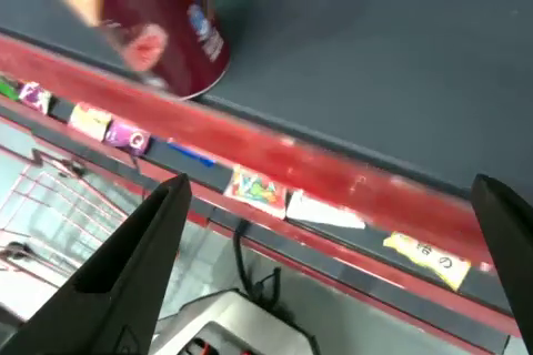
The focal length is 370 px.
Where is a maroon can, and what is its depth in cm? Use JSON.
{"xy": [162, 31], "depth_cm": 20.1}
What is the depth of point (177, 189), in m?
0.114
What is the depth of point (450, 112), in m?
0.212
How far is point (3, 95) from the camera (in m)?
0.895
